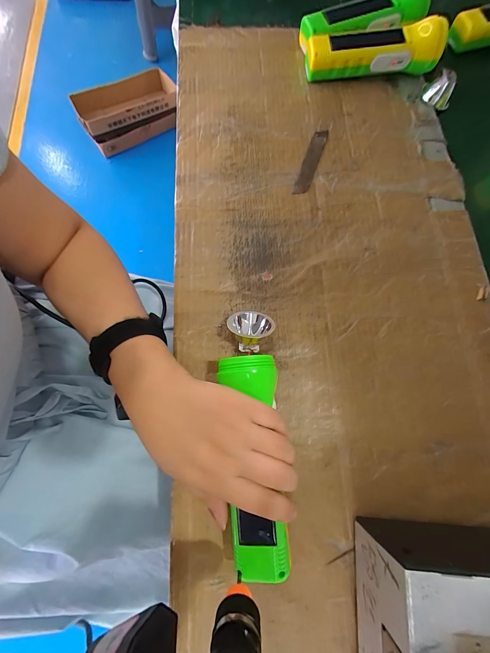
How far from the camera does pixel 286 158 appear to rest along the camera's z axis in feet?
1.10

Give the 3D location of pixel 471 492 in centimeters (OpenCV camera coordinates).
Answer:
(20.0, 14.6, 24.4)

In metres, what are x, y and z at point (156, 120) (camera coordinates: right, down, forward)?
(-0.365, -0.850, 1.144)

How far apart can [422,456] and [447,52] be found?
1.832 feet

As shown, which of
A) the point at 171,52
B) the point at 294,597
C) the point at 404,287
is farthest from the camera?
the point at 171,52

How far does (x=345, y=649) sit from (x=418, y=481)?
140 millimetres

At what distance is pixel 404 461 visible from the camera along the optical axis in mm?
251

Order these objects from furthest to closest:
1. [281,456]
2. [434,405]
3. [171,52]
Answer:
[171,52], [434,405], [281,456]

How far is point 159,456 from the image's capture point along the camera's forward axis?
20.4 centimetres

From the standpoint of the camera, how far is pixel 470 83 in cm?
47.4

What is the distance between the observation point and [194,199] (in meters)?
0.32

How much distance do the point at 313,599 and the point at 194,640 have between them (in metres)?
0.10

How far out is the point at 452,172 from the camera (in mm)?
336

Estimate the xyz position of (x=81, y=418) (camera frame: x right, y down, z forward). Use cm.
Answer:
(-17.3, 9.7, 29.3)

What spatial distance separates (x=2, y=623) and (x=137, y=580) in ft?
0.40

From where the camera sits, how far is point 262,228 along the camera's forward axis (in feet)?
1.03

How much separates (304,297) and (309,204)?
0.384ft

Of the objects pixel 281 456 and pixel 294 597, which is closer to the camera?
pixel 281 456

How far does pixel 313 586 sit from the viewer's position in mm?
225

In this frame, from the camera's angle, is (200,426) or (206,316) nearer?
(200,426)

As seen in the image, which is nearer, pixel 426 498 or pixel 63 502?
pixel 426 498

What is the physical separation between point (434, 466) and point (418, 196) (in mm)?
293

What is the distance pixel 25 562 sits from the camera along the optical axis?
257mm
